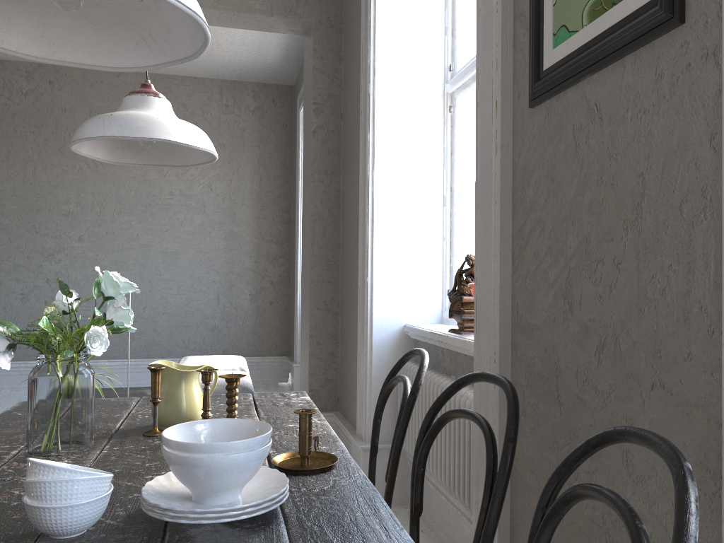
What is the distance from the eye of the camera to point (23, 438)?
1514 mm

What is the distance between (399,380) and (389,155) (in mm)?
1562

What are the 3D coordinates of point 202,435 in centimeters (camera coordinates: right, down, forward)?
(-33, 29, 112)

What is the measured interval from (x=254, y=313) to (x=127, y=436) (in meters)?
5.37

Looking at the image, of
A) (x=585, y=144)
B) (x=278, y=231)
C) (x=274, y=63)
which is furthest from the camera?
(x=278, y=231)

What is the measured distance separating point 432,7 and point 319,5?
3.53 ft

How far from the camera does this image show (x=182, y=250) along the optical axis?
666cm

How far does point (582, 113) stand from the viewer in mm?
1310

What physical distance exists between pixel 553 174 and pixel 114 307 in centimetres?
106

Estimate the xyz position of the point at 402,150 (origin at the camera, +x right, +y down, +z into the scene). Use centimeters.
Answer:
(7, -61, 317)

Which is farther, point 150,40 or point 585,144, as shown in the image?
point 585,144

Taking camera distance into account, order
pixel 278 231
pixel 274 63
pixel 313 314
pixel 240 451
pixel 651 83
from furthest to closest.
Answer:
1. pixel 278 231
2. pixel 274 63
3. pixel 313 314
4. pixel 651 83
5. pixel 240 451

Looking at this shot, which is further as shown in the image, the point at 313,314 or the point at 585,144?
the point at 313,314

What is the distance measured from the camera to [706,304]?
0.96 m

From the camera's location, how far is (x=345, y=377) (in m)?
3.81

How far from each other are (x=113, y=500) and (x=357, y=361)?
2245mm

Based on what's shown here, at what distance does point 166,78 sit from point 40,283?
248cm

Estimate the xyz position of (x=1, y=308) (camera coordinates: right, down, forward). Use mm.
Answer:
(-3847, 369, 6221)

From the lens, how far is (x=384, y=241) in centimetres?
314

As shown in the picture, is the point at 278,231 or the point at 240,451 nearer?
the point at 240,451

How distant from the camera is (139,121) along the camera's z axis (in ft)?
5.08

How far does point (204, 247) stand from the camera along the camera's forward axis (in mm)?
6718

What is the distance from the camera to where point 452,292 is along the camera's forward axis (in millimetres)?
2665
